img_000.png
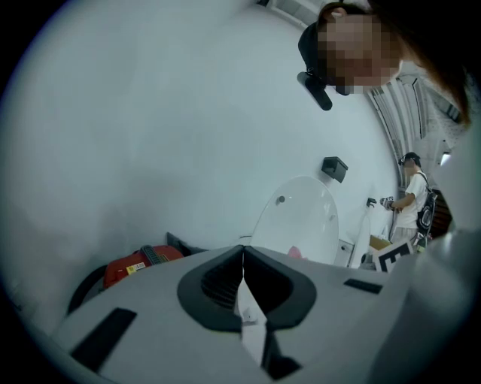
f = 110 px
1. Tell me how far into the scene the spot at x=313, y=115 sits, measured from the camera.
0.584 metres
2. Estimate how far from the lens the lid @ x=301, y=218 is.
0.281 metres
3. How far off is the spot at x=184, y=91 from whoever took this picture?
0.409 metres
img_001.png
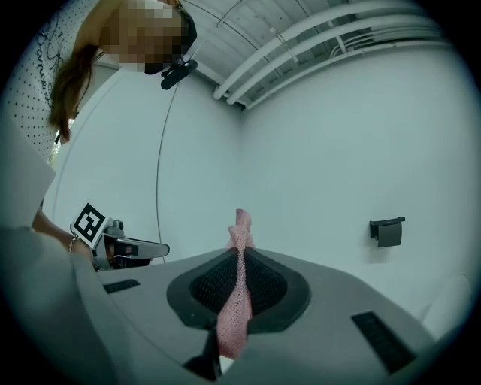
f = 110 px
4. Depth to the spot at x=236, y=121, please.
1.319 metres
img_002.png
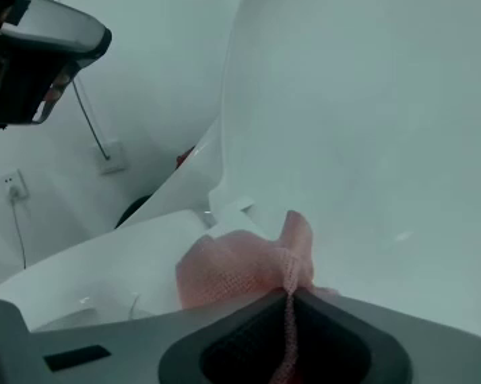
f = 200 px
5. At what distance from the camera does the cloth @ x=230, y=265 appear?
0.125 metres
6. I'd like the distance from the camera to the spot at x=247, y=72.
0.172 metres
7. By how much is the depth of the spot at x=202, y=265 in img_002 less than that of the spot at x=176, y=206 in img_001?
0.610 metres
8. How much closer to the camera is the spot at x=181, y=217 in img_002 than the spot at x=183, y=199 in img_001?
0.562 metres
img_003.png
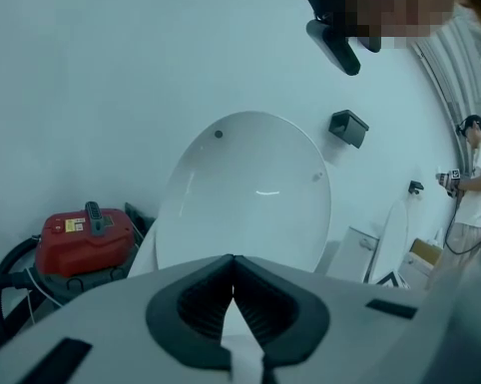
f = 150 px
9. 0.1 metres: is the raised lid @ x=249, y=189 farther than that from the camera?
yes
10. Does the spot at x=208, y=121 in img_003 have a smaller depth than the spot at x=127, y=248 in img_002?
no
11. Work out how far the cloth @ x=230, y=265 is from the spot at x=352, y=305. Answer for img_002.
0.074 metres
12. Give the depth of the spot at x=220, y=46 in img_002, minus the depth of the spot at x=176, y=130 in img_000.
0.189 metres
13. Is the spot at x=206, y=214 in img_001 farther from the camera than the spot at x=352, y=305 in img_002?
yes
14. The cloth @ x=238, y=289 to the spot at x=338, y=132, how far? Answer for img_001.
0.963 metres
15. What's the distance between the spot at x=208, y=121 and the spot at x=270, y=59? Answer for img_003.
0.406 metres
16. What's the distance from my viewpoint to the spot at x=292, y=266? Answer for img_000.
0.064 metres
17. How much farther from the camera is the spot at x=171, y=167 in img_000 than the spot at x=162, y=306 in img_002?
0.329 metres
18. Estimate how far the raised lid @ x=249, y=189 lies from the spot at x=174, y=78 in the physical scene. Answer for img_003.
0.565 metres
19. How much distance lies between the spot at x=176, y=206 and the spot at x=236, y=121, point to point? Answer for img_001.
1.217 metres
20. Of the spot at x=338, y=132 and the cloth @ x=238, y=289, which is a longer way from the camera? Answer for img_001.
the spot at x=338, y=132
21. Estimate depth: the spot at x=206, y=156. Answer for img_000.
0.502 metres
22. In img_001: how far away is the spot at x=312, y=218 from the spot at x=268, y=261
0.739 metres
